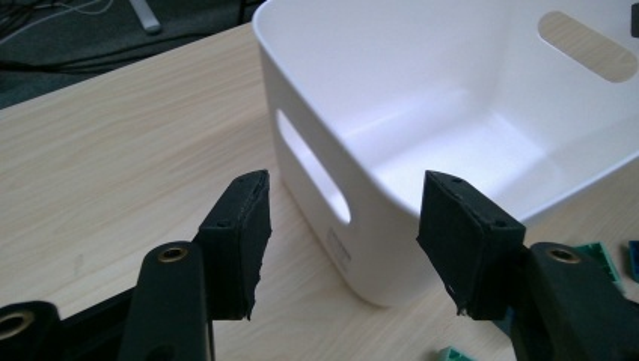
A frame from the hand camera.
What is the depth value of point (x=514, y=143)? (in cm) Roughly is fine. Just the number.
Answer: 32
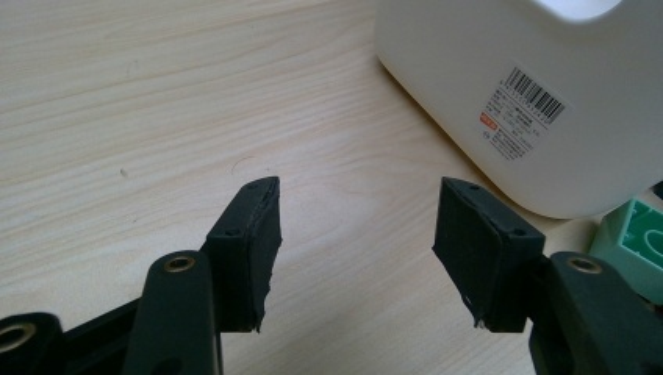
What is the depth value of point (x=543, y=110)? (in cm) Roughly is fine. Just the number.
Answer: 13
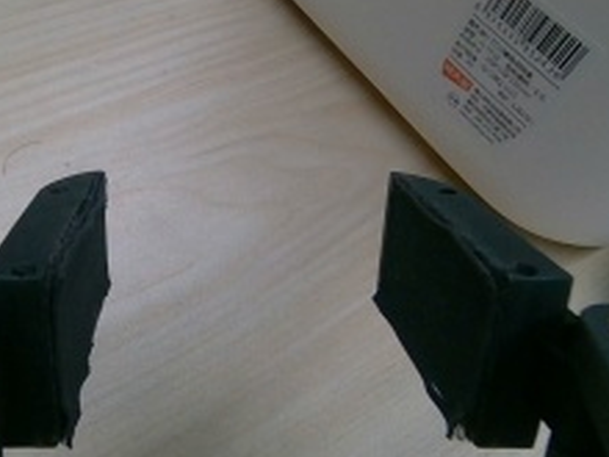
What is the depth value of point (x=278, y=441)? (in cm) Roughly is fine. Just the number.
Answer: 14
